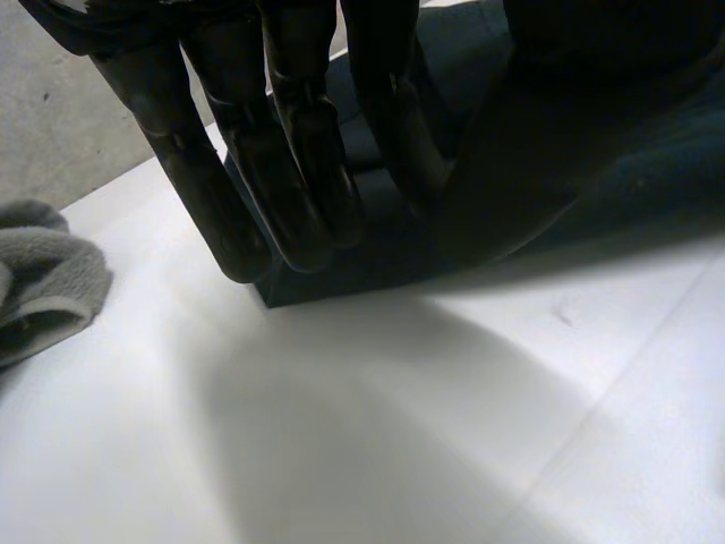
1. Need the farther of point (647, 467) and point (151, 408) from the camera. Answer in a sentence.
Point (151, 408) is deeper.
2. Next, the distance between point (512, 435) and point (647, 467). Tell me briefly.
Roughly 0.029 m.
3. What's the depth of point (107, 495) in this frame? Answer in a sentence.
I'd estimate 0.142 m.
